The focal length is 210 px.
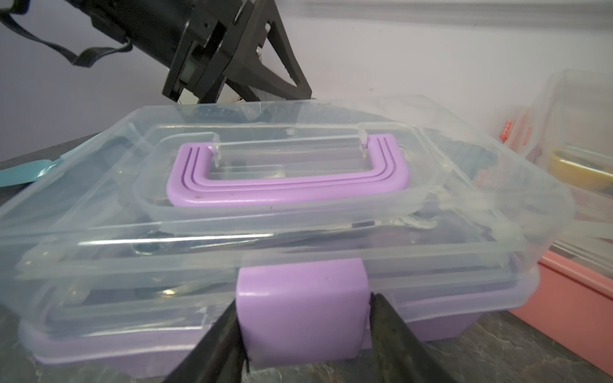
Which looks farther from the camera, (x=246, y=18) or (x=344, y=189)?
(x=246, y=18)

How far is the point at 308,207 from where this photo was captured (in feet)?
0.322

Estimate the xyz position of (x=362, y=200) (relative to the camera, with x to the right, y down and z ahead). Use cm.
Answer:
(2.6, 0.6, 10.0)

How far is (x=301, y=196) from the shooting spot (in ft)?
0.324

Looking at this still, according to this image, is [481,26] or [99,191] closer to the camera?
[99,191]

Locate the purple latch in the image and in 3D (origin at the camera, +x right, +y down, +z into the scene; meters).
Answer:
(302, 321), at (-0.002, 0.044, 0.076)

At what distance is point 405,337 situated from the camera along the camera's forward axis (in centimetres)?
6.9

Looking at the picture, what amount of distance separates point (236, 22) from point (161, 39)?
4.7cm

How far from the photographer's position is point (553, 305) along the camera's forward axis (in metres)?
0.154

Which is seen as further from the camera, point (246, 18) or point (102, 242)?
point (246, 18)

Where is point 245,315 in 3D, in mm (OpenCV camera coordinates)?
(-21, 40, 73)

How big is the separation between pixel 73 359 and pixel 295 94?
0.182 m

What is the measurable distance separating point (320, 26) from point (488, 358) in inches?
24.36

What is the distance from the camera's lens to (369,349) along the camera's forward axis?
0.509 feet

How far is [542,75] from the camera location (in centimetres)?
31.0

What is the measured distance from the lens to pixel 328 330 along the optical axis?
0.078 metres

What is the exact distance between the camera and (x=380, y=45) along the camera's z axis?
1.470 feet

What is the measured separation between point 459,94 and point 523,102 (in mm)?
88
